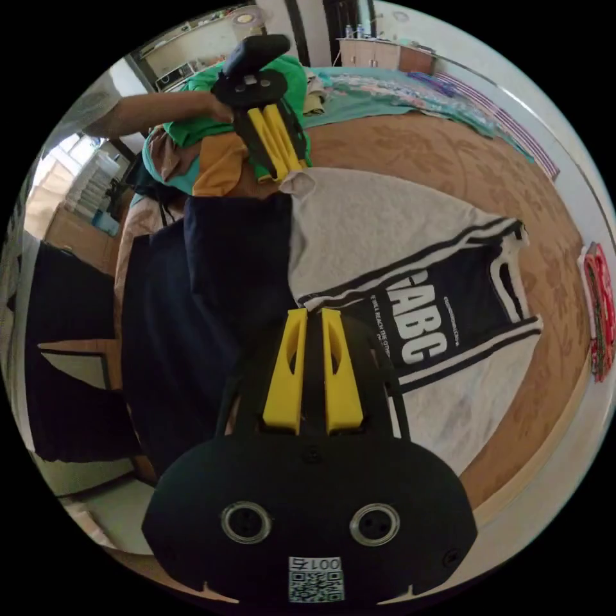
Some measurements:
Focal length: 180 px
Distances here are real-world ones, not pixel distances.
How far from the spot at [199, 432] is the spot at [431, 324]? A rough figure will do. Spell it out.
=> thirty-eight centimetres
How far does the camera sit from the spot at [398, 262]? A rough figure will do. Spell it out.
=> twenty-two centimetres
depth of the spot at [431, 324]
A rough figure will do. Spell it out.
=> twenty-one centimetres
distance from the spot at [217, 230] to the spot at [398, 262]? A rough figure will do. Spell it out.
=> twenty-six centimetres
